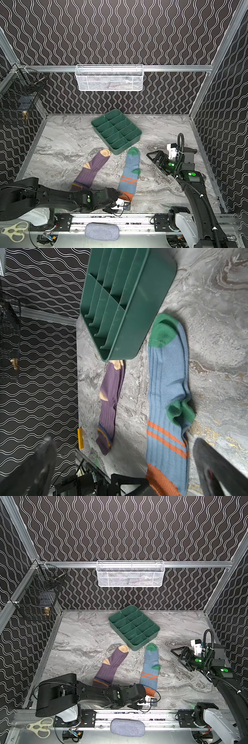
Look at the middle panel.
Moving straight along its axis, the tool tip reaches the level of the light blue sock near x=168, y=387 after 16.0 cm.
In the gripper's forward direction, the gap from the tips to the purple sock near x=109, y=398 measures 30.7 cm.
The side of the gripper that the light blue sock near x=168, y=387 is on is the right.
